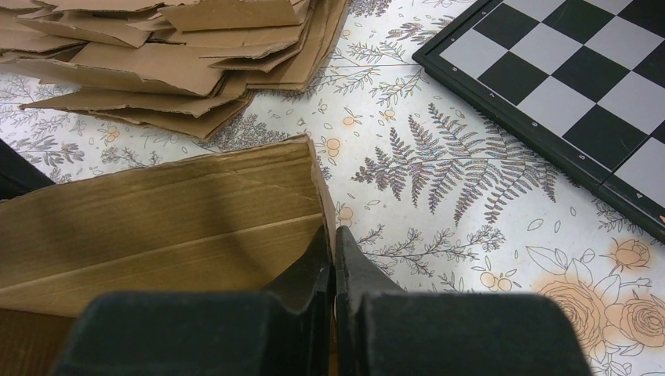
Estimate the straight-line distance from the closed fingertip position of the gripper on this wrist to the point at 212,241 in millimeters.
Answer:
52

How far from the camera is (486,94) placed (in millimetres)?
243

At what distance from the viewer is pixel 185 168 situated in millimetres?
112

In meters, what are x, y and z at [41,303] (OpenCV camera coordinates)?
(-0.147, 0.056, 0.167)

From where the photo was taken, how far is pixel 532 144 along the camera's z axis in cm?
22.9

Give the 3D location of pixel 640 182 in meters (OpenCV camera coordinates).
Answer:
(0.184, -0.005, 0.203)

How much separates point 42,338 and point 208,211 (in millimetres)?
139

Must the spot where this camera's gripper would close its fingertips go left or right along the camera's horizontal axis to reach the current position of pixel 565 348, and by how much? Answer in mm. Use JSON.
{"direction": "right", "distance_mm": 21}

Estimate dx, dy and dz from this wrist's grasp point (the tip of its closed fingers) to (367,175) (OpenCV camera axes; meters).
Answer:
(0.025, -0.031, 0.110)

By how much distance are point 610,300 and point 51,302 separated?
0.309 meters

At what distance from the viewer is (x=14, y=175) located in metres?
0.118

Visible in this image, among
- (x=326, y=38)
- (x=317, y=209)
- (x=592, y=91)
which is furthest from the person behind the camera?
(x=326, y=38)

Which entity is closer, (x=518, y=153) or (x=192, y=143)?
(x=518, y=153)

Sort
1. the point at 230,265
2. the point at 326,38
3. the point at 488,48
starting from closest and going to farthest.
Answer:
the point at 230,265 → the point at 488,48 → the point at 326,38

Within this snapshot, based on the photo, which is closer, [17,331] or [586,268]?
[17,331]

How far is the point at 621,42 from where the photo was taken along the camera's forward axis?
238mm

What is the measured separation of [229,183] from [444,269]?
163mm

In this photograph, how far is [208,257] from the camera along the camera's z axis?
0.508 feet

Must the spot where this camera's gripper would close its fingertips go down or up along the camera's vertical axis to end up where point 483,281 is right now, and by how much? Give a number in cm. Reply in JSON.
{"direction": "down", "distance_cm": 4.0}

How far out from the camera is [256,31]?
11.93 inches

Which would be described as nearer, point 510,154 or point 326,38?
point 510,154

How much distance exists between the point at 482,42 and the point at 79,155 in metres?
0.373

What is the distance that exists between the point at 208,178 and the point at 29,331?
15.2cm

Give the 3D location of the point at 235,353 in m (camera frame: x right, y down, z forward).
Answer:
(-0.009, 0.014, 0.030)

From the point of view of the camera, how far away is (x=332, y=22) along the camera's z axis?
0.303m

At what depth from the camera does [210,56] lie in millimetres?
293

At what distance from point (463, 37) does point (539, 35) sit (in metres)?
0.055
